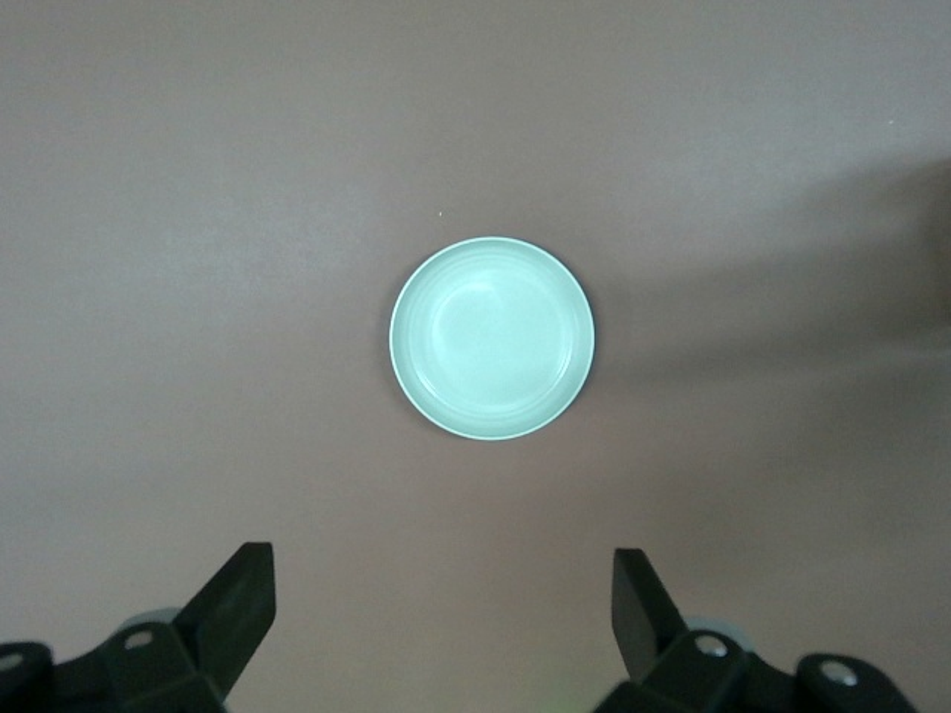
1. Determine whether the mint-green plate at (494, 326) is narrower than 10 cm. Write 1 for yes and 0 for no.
0
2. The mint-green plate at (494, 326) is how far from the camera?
About 539 mm.
